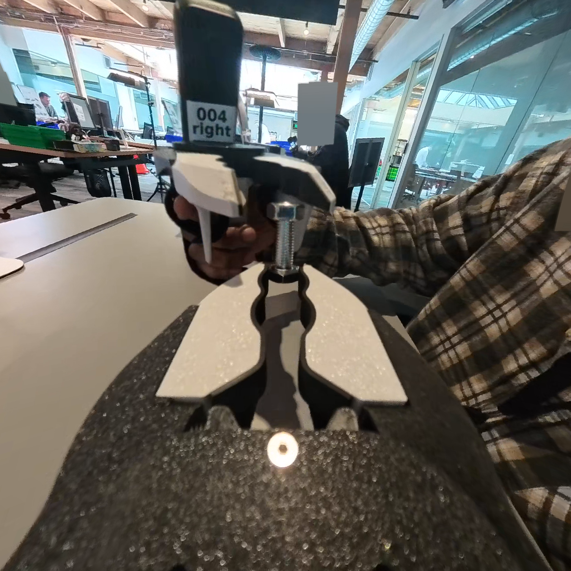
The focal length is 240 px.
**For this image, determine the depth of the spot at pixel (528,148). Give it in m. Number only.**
2.027

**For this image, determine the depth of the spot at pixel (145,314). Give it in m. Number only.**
0.301

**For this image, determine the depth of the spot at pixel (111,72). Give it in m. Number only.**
2.305

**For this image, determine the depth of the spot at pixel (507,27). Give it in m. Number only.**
2.343

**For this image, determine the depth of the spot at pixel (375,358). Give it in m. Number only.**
0.075

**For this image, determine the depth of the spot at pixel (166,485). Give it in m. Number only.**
0.044

